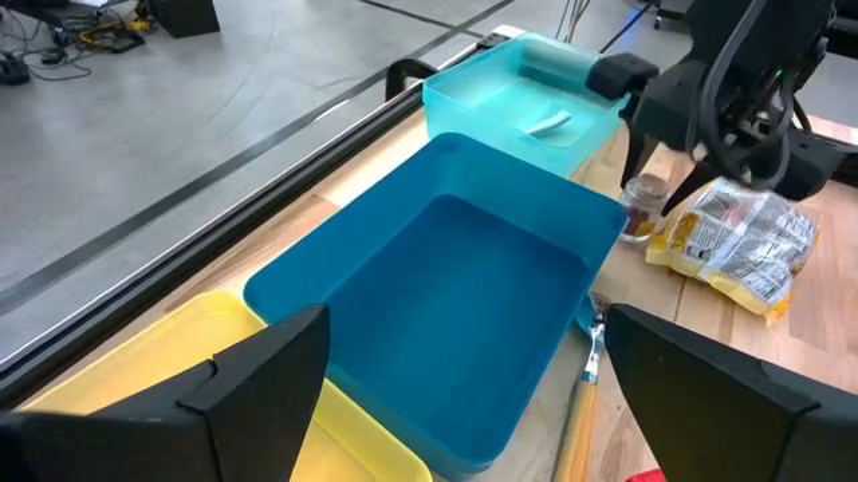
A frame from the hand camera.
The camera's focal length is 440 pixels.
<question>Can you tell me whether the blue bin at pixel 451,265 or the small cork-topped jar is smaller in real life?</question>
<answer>small cork-topped jar</answer>
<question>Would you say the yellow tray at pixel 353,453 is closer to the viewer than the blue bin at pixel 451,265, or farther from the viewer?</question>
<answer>closer</answer>
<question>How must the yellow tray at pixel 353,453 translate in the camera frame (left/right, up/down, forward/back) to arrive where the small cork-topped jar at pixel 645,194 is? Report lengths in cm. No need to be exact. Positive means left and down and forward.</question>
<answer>-24, -17, 12</answer>
